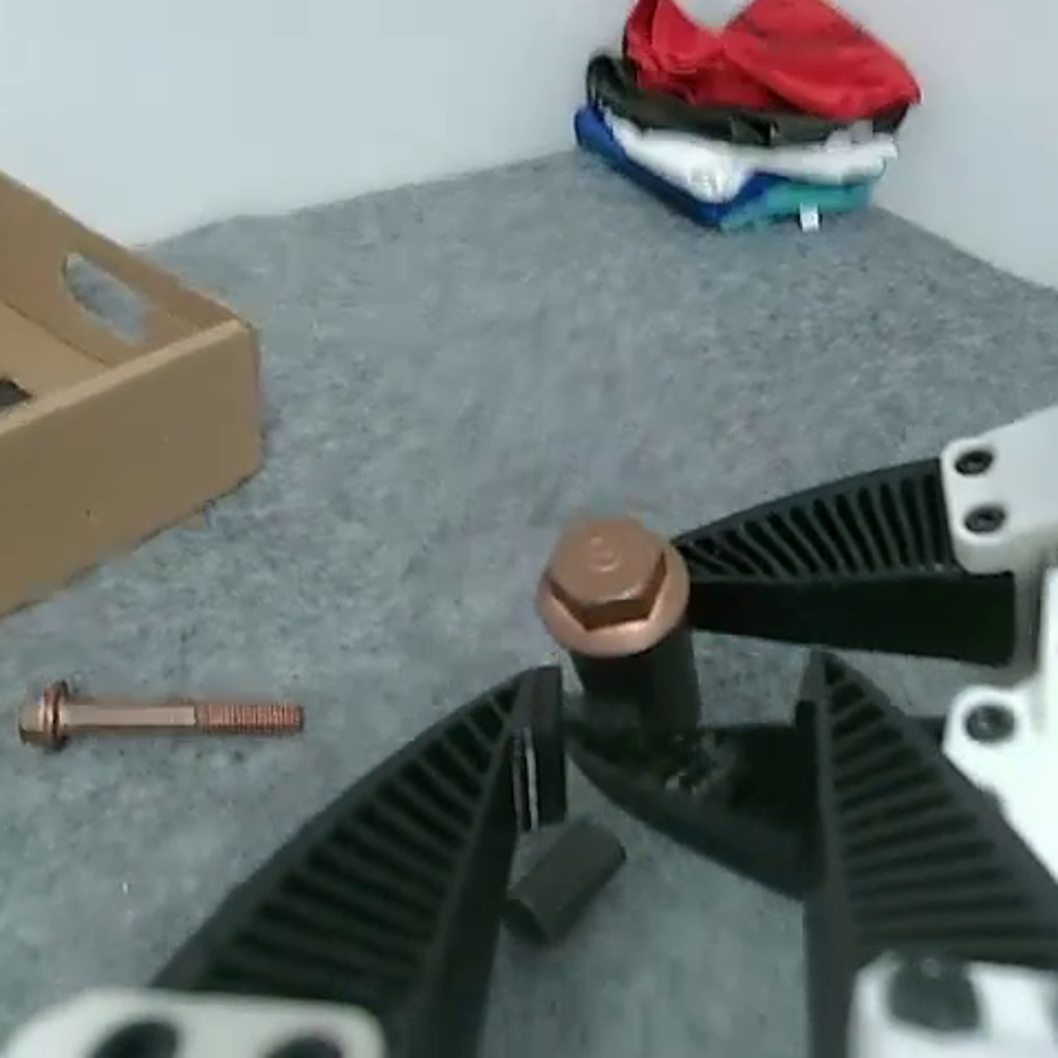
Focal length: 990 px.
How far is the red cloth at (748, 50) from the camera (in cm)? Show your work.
Real size ~ 18.7 cm
Opposite edges: (624, 36), (907, 69)
Size in pixels = sqrt((907 - 624)**2 + (69 - 36)**2) = 285 px
Depth = focal length * real size / size in pixels = 990 * 18.7 / 285 = 65.0 cm
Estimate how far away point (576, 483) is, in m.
0.419
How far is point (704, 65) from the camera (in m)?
0.635
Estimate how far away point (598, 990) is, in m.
0.268
